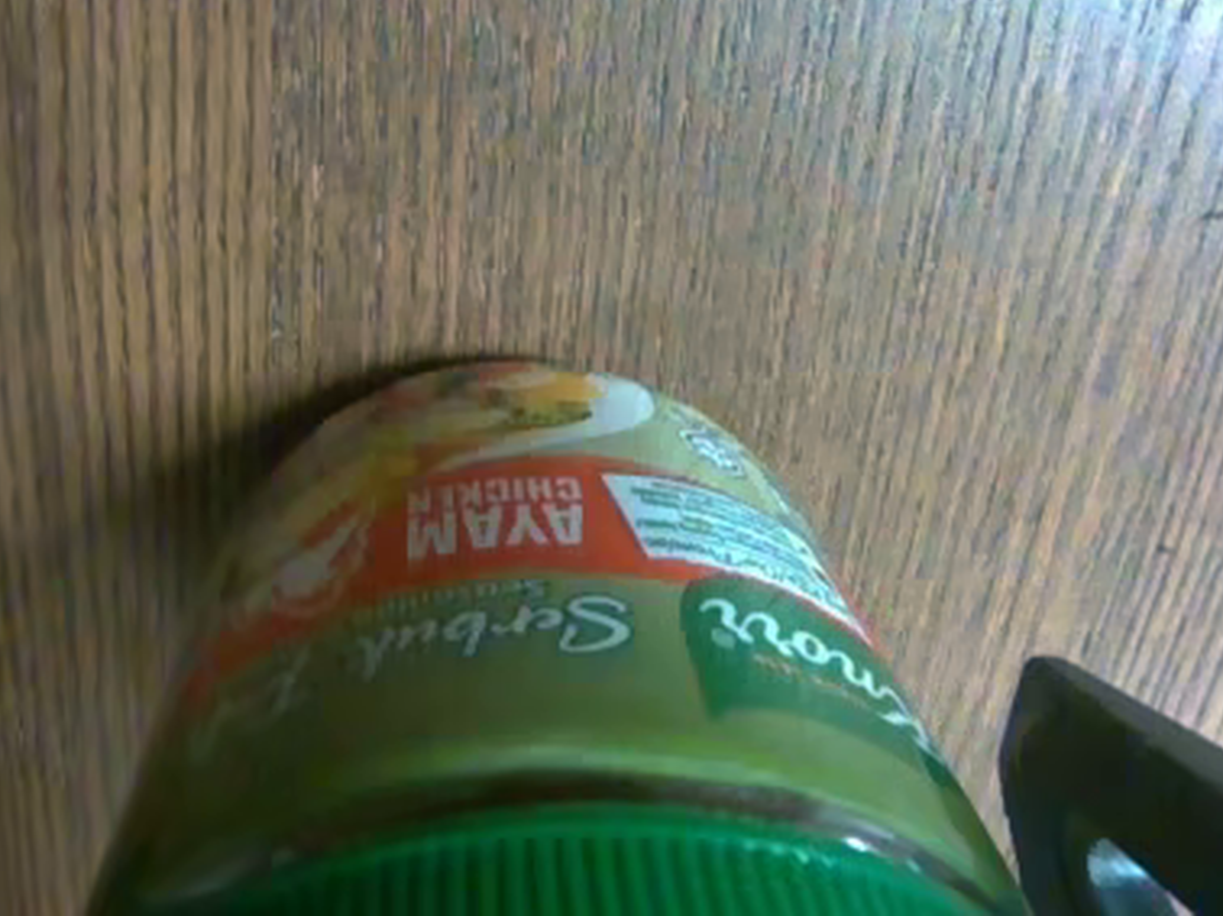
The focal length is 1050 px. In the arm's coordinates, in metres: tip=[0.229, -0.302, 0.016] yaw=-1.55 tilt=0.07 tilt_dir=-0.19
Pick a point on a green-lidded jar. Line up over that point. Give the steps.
Green-lidded jar: at (538, 703)
Where the gripper would land: (466, 556)
Error right in the image ≈ 0.004 m
Error up in the image ≈ 0.027 m (measured parallel to the ground, though from here the point appears below the landing spot)
Image right, in the arm's axes = (cos(yaw), sin(yaw)) = (cos(-1.55), sin(-1.55)) = (0.021, -1.000)
Image up, in the arm's axes = (-sin(yaw), cos(yaw)) = (1.000, 0.021)
Move = error right * image right + error up * image up = 0.004 * (0.021, -1.000) + 0.027 * (1.000, 0.021) = (0.027, -0.003) m
Goal = tip + move = (0.229, -0.302) + (0.027, -0.003) = (0.256, -0.305) m
Length of the move = sqrt(0.027^2 + (-0.003)^2) = 0.027 m
Lined up to begin with (within 0.02 m)? 0.027 >= 0.02, so no
